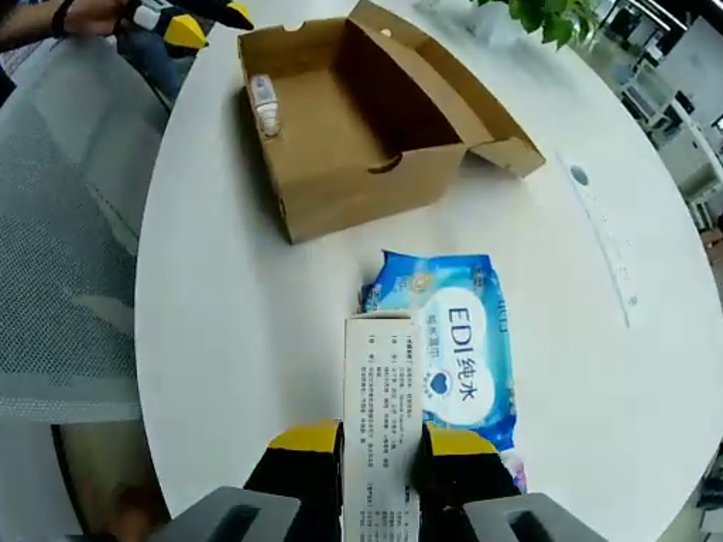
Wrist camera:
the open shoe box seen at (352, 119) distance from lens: 33.5 cm
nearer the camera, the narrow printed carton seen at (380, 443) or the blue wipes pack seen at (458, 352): The narrow printed carton
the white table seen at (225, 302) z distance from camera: 24.2 cm
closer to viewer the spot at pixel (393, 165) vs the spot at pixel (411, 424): The spot at pixel (411, 424)
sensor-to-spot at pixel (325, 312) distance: 25.0 cm
